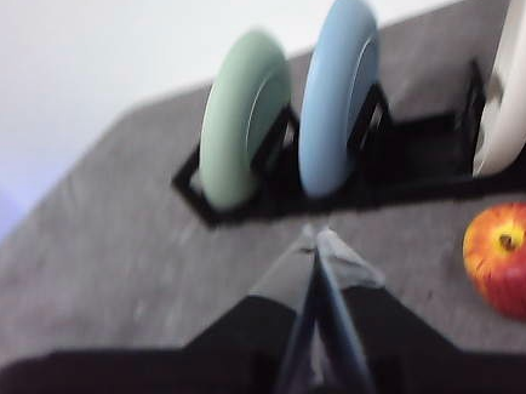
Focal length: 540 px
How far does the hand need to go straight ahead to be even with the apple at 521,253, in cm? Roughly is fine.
about 17 centimeters

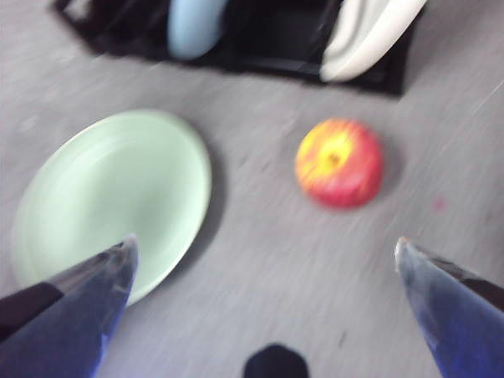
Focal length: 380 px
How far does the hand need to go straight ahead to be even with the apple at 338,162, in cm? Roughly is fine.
about 16 centimeters

